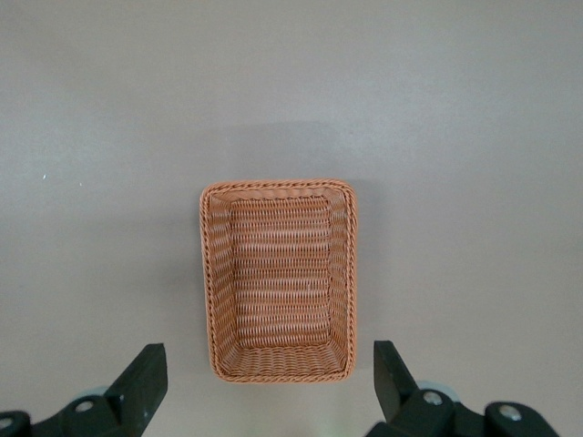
5 in: is the basket at pixel x=280, y=281 wider than that?
yep

